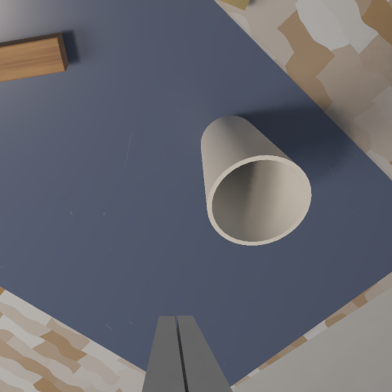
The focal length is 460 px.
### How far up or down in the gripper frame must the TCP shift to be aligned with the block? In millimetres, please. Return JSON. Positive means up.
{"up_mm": 30}

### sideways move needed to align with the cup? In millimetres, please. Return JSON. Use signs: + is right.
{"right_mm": 80}

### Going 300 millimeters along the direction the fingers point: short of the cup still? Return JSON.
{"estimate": false}

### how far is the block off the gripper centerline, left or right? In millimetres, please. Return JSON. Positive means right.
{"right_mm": -89}

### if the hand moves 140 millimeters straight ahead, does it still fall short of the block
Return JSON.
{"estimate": true}

